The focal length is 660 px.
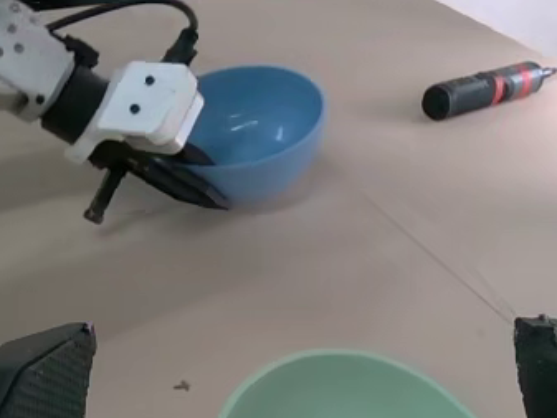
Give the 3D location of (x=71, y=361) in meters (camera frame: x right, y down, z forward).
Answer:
(-0.029, 0.022, 0.089)

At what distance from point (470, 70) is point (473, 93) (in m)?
0.125

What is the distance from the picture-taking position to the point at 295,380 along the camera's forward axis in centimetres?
27.5

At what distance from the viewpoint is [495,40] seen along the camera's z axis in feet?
2.617

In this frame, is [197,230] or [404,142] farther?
[404,142]

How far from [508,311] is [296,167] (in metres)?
0.168

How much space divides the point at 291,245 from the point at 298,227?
0.072ft

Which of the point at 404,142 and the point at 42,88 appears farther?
the point at 404,142

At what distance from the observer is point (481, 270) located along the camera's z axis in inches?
17.88

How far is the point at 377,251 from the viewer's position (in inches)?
17.98

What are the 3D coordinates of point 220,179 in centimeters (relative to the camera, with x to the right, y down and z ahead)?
(-3.8, -1.9, 43.8)

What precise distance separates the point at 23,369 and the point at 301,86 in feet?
1.461

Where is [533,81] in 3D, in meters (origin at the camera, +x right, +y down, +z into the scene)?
(0.251, -0.124, 0.662)

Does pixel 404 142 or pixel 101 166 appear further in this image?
pixel 404 142

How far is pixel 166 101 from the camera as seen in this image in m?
0.364

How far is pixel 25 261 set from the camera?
408 mm

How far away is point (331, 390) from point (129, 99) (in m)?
0.196

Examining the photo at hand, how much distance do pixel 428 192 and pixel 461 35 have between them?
1.160 feet

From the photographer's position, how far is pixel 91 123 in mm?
377

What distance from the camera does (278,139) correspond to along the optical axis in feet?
1.700

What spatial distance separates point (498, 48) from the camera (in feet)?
2.559
